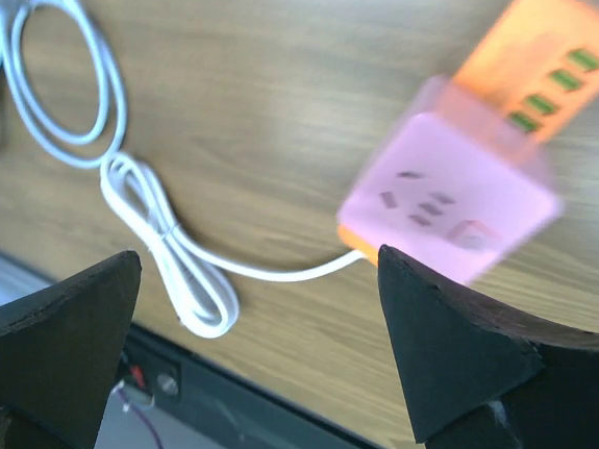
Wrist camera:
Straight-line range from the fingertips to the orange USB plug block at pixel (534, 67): 138 mm.
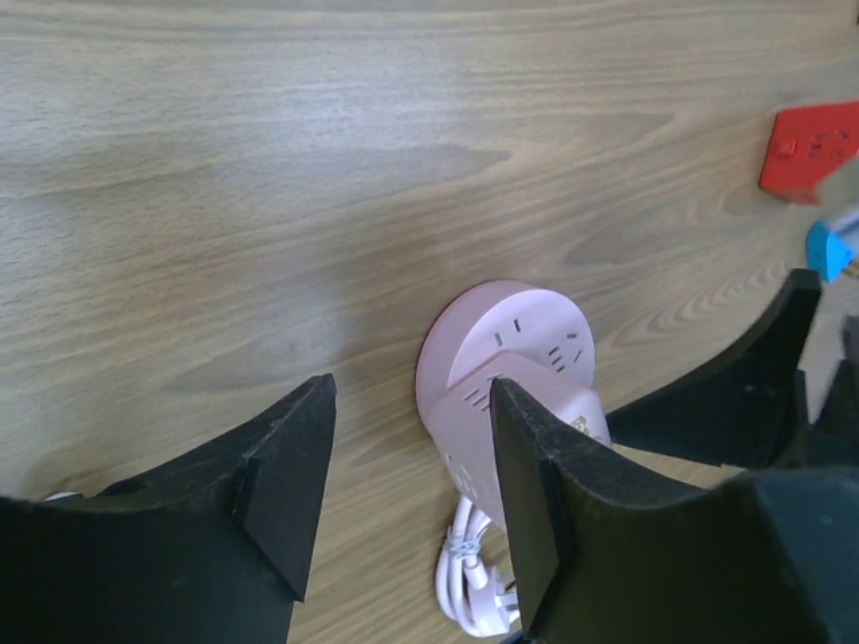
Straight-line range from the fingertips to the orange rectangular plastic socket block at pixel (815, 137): 380 mm.
